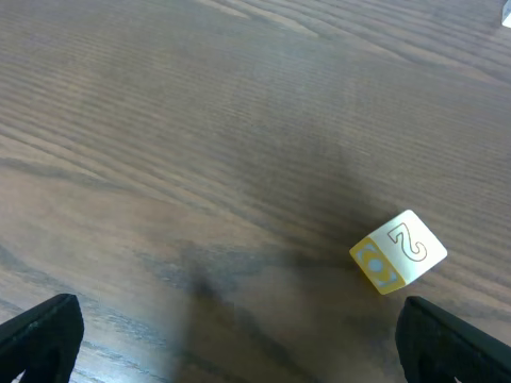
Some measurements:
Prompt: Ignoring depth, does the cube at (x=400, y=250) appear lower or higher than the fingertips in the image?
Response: Higher.

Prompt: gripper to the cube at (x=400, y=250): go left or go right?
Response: right

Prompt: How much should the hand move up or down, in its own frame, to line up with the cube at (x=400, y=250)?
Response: Down 0.029 m.

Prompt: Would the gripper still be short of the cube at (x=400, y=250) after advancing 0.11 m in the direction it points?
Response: No.

